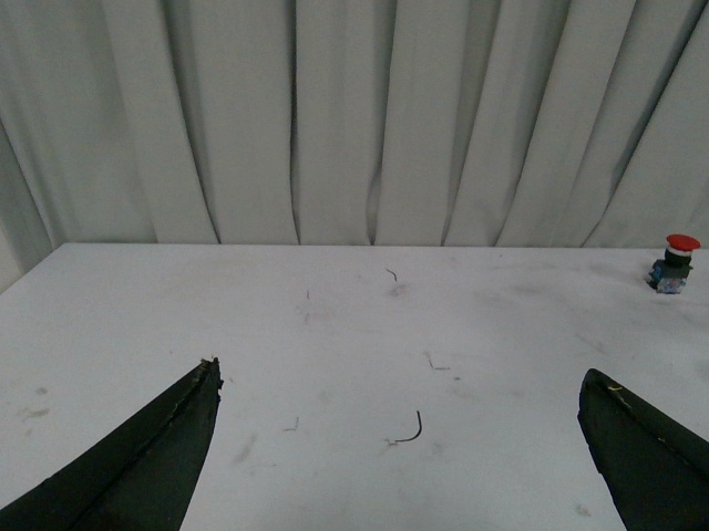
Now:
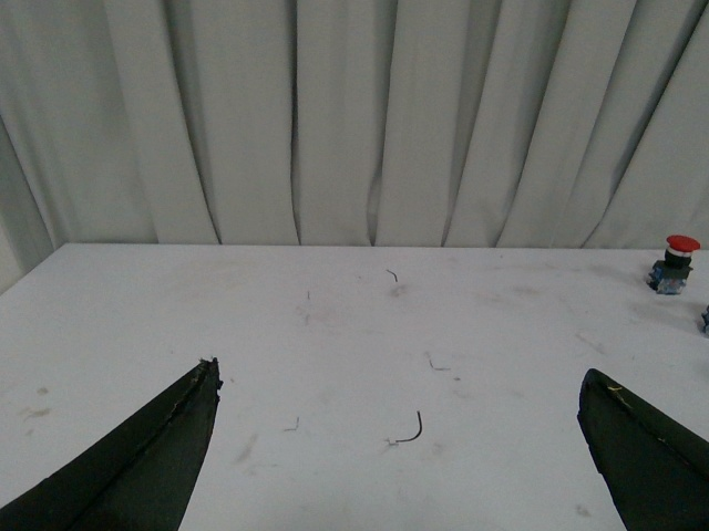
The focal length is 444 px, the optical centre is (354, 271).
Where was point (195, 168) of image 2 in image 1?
[194, 168]
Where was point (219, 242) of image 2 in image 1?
[218, 242]
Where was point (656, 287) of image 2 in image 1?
[656, 286]
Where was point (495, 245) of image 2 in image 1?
[495, 244]
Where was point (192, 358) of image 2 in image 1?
[191, 359]
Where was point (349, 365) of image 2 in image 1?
[349, 365]
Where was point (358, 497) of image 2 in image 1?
[357, 497]
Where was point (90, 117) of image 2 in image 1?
[88, 117]
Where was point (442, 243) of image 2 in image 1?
[442, 243]
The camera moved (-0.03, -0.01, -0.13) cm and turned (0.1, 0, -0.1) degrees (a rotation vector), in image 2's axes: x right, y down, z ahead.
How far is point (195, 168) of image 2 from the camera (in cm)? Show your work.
Match in image 1: (194, 168)
Lens distortion: small
Without the rotation = (194, 168) rotated by (-0.1, 0, 0.1) degrees = (194, 169)
Shift in x = 194 - 195 = -1 px, too small to triangulate
Depth ≈ 60.9 cm
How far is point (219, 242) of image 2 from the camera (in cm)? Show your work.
Match in image 1: (218, 242)
Lens distortion: small
Without the rotation = (218, 242) rotated by (-0.1, 0, 0.1) degrees = (218, 243)
Shift in x = 218 - 219 = -1 px, too small to triangulate
Depth ≈ 69.3 cm
